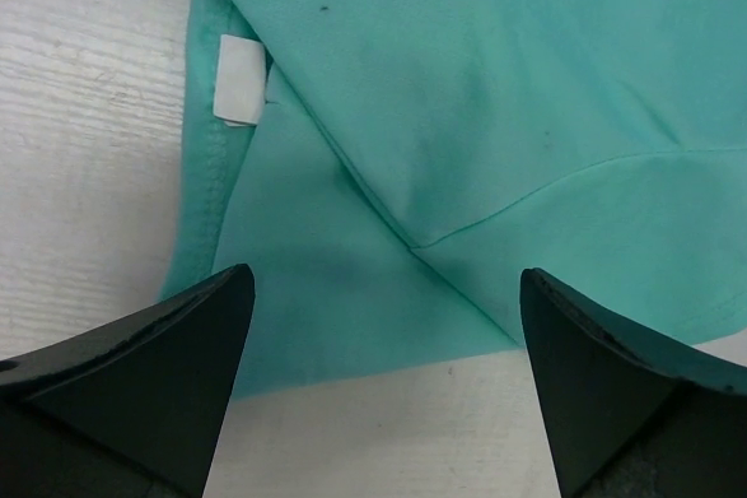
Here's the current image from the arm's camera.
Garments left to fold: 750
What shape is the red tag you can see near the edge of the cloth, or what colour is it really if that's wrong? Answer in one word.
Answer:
White
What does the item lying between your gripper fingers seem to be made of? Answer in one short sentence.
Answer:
It seems to be made of soft fabric.
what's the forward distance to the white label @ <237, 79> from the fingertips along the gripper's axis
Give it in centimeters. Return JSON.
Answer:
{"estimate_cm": 5.5}
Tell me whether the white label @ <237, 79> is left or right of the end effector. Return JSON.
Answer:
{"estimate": "left"}
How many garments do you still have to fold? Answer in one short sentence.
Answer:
I have 750 garments left to fold.
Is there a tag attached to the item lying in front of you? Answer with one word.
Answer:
Yes
